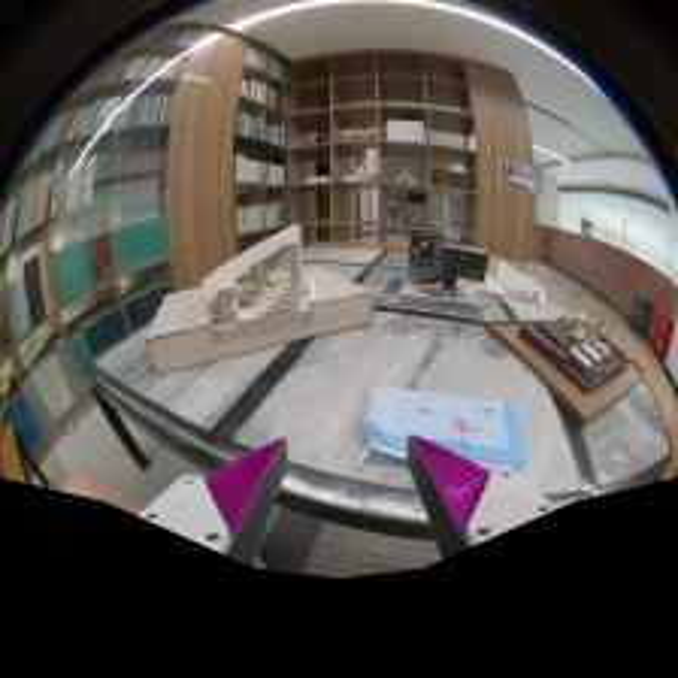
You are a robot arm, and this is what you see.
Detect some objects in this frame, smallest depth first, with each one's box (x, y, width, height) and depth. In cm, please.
folded light blue towel: [363, 387, 164, 82]; 33.3 cm
white architectural model: [145, 227, 227, 145]; 59.0 cm
black box model: [442, 245, 45, 40]; 78.9 cm
black box model: [409, 230, 33, 48]; 94.6 cm
wooden bookshelf: [233, 42, 58, 209]; 200.2 cm

